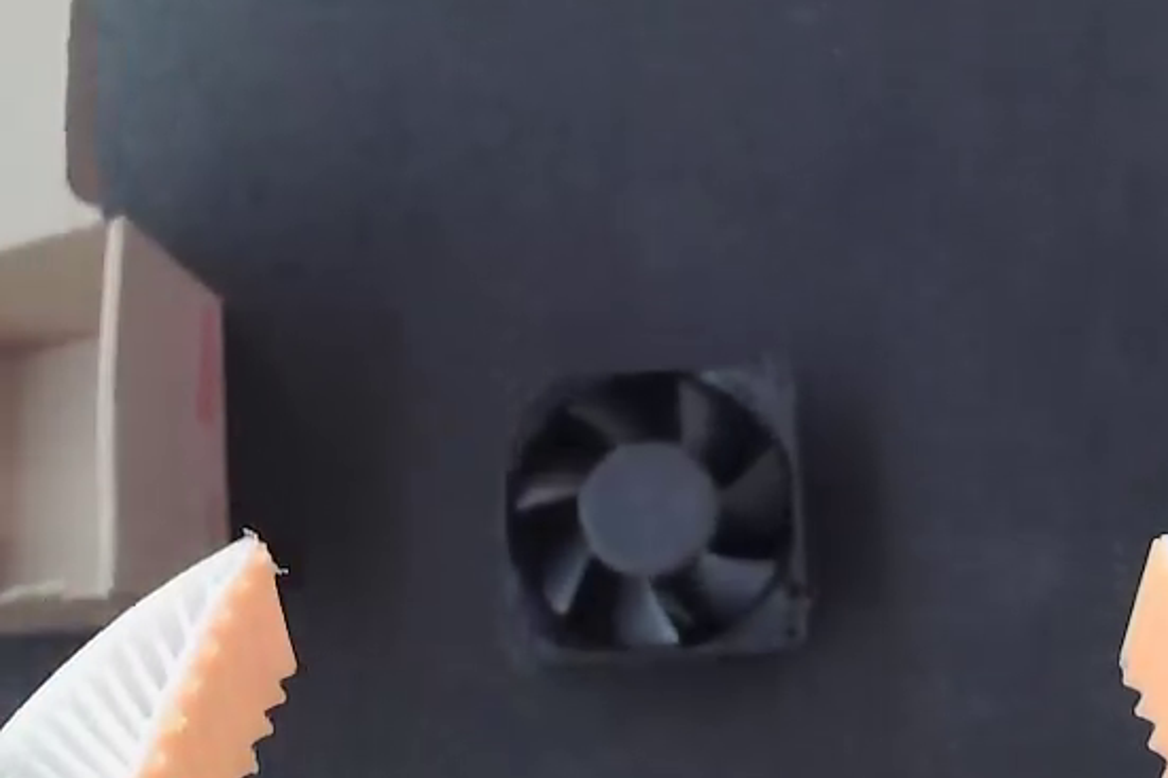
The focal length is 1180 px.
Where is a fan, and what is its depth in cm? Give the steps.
Location: (653, 507)
Edge pixels: (507, 515), (795, 508)
Span in pixels = sqrt((795 - 507)**2 + (515 - 508)**2) = 288 px
Actual span ~ 9.0 cm
Distance from the camera = focal length * actual span / span in pixels = 1180 * 9.0 / 288 = 36.9 cm
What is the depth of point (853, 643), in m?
0.374
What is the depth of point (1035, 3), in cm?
44.4
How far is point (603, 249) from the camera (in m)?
0.421
